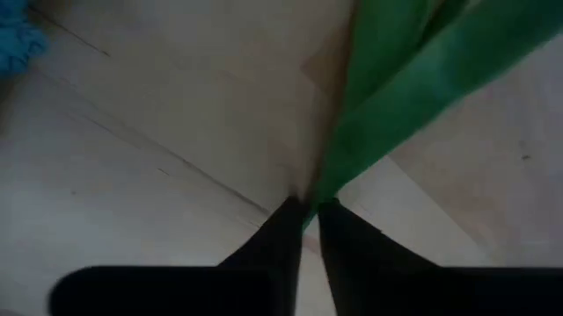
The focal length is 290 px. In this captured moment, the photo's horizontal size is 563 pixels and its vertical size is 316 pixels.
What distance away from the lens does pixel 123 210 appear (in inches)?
3.84

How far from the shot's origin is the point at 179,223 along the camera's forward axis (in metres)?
0.103

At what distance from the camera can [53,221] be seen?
99mm

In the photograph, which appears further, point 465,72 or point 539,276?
point 465,72

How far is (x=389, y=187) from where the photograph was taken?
0.099 m

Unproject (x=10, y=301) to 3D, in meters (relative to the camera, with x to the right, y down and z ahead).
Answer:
(-0.121, 0.063, 0.125)

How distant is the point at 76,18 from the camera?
0.063m

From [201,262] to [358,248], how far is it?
76 mm

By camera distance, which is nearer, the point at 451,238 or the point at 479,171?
the point at 479,171

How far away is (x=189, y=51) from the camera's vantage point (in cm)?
6.8

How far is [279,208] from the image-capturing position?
3.60 inches

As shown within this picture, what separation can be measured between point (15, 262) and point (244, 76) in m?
0.118

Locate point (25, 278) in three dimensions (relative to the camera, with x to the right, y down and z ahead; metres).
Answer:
(-0.106, 0.049, 0.116)

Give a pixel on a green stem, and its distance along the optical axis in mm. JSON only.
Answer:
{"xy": [386, 123], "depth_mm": 81}

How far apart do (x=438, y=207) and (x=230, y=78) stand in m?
0.088

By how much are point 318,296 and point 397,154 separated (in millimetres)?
86

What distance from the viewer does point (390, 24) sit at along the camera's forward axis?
6.6 centimetres
